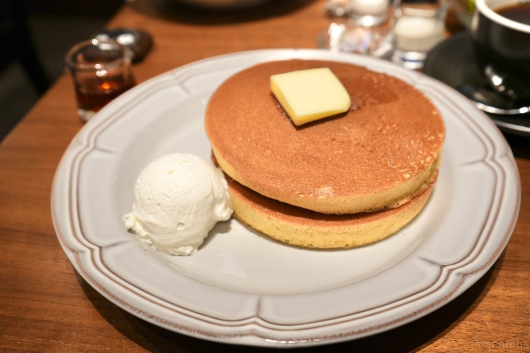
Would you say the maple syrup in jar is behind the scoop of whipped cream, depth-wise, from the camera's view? yes
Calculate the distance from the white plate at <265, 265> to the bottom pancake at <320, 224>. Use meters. 0.04 m
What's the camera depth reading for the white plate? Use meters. 0.37 m
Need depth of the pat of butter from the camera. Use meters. 0.39 m
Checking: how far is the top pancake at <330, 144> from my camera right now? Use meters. 0.38 m
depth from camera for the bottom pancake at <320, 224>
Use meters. 0.37 m
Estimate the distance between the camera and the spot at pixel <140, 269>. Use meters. 0.34 m
